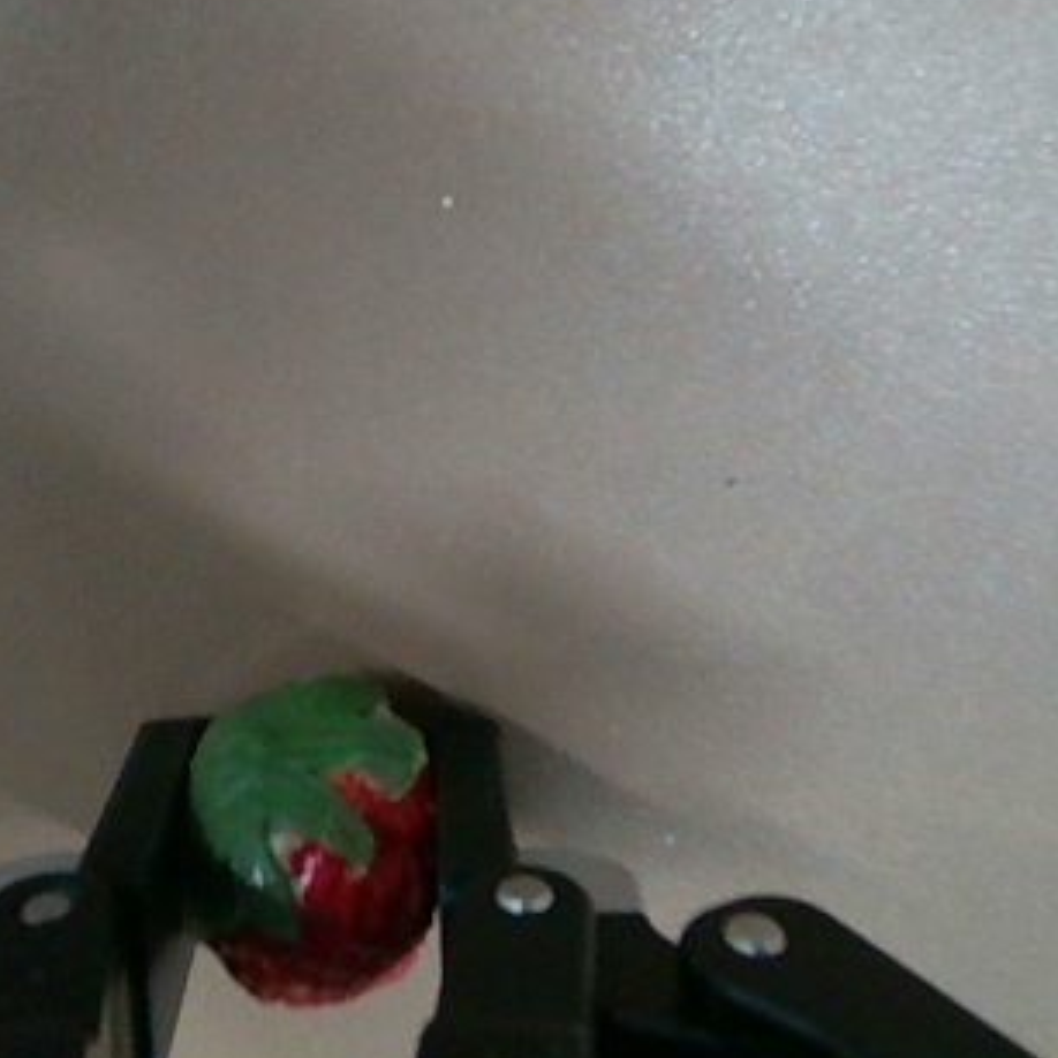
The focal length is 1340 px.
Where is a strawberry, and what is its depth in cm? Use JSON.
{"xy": [312, 783], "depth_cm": 13.3}
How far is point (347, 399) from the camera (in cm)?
14.1
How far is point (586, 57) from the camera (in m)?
0.133
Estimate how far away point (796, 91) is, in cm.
13.3
